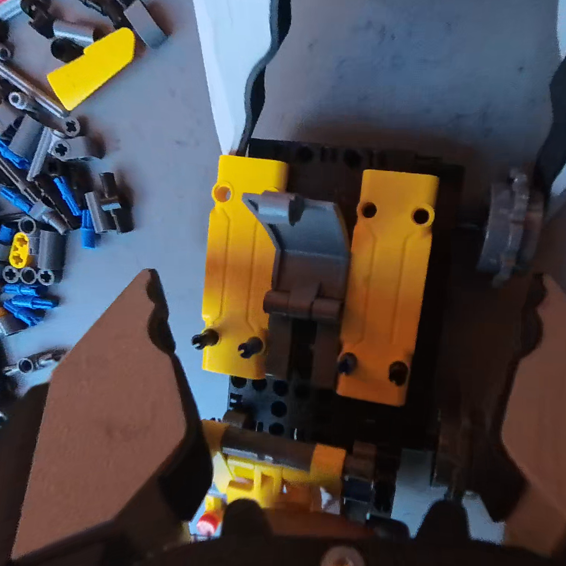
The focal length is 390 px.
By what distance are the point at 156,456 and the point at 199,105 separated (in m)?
0.138

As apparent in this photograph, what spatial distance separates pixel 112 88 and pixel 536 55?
0.164 metres

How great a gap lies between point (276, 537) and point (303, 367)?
0.269ft

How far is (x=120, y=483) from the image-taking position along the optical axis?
0.222ft

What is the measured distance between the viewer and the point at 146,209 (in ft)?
0.578

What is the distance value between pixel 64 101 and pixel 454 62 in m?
0.151

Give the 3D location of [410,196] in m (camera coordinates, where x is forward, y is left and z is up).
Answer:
(0.114, -0.039, 0.026)

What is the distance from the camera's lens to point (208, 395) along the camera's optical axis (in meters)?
0.177

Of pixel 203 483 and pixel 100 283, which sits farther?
pixel 100 283

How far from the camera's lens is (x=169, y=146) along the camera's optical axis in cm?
17.1

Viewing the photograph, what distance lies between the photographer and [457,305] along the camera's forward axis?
146 millimetres

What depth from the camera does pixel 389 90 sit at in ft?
0.482

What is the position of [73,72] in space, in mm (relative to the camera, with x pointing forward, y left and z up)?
(170, 77, 80)

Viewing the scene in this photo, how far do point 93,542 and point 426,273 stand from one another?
0.106 meters

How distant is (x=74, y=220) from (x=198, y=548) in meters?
0.158

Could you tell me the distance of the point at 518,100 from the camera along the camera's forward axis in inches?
5.32

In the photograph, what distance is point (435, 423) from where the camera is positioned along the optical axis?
141mm

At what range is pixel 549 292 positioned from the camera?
98 millimetres

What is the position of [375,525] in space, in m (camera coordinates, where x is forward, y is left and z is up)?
(0.121, -0.031, -0.079)
